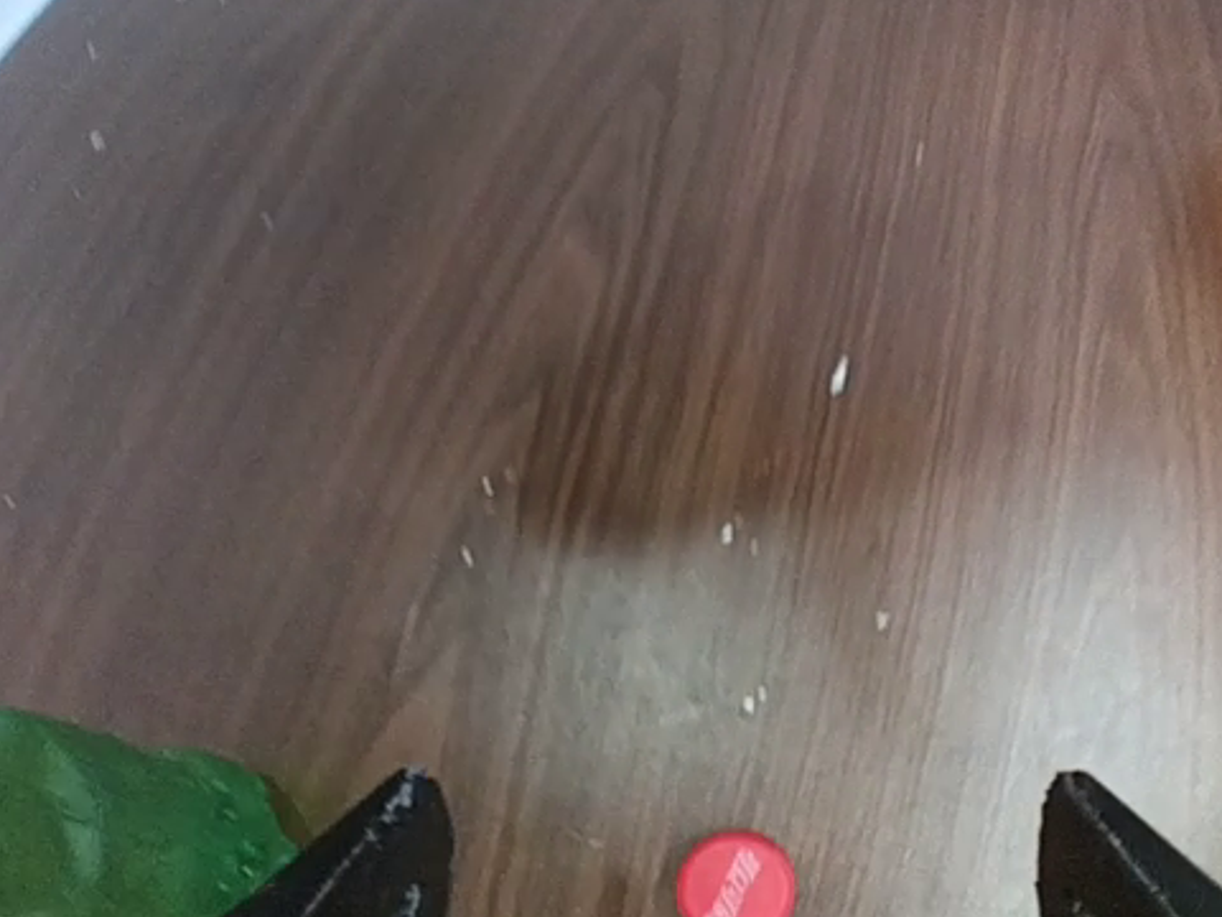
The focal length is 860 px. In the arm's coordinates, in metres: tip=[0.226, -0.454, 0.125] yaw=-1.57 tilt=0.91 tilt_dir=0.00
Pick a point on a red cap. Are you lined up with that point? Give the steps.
Red cap: at (739, 882)
Spot straight below the gripper: (742, 810)
Error right in the picture ≈ -0.001 m
Error up in the picture ≈ -0.018 m
Picture right, in the arm's axes = (cos(yaw), sin(yaw)) = (cos(-1.57), sin(-1.57)) = (0.001, -1.000)
Picture up, in the arm's axes = (-sin(yaw), cos(yaw)) = (1.000, 0.001)
Move = error right · picture right + error up · picture up = -0.001 · (0.001, -1.000) + (-0.018) · (1.000, 0.001) = (-0.018, 0.001) m
Target = tip + move = (0.226, -0.454) + (-0.018, 0.001) = (0.208, -0.453) m
Length of the move = √((-0.018)² + 0.001²) = 0.018 m
Lined up (within 0.02 m)? 0.018 < 0.02, so yes
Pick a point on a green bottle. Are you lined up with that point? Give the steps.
Green bottle: at (64, 844)
Spot straight below the gripper: (742, 810)
Error right in the picture ≈ -0.122 m
Error up in the picture ≈ -0.022 m
Picture right, in the arm's axes = (cos(yaw), sin(yaw)) = (cos(-1.57), sin(-1.57)) = (0.001, -1.000)
Picture up, in the arm's axes = (-sin(yaw), cos(yaw)) = (1.000, 0.001)
Move = error right · picture right + error up · picture up = -0.122 · (0.001, -1.000) + (-0.022) · (1.000, 0.001) = (-0.022, 0.122) m
Target = tip + move = (0.226, -0.454) + (-0.022, 0.122) = (0.204, -0.332) m
Length of the move = √((-0.022)² + 0.122²) = 0.124 m
Lined up (within 0.02 m)? 0.124 ≥ 0.02, so no
